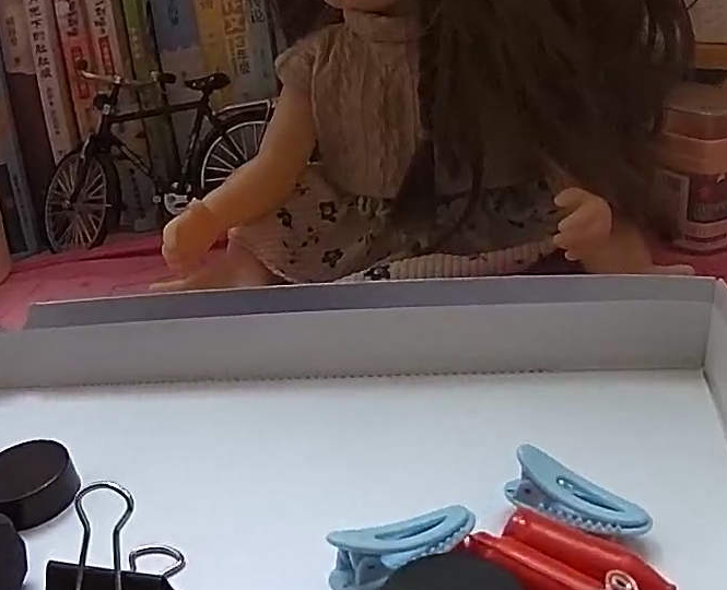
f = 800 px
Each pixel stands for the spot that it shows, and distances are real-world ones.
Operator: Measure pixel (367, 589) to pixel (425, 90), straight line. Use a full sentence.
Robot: A string stretched from pixel (367, 589) to pixel (425, 90) would measure 0.204 metres.
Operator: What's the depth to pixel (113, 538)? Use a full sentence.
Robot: From the look of it, pixel (113, 538) is 0.215 metres from the camera.
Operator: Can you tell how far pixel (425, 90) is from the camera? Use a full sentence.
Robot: From the lens, pixel (425, 90) is about 0.319 metres away.
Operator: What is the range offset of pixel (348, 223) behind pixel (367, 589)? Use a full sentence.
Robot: Behind pixel (367, 589), at a greater camera distance, sits pixel (348, 223), by 0.177 metres.
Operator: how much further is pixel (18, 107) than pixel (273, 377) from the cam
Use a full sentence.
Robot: How much farther pixel (18, 107) is than pixel (273, 377) from the camera: 0.181 metres.
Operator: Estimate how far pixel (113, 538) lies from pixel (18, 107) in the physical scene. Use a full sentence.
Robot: The estimated distance from pixel (113, 538) to pixel (18, 107) is 0.345 metres.
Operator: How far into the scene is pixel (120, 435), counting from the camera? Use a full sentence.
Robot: Seen from the camera, pixel (120, 435) lies at a depth of 0.266 metres.
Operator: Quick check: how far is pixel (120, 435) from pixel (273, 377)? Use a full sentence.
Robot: The real-world distance between pixel (120, 435) and pixel (273, 377) is approximately 0.058 metres.
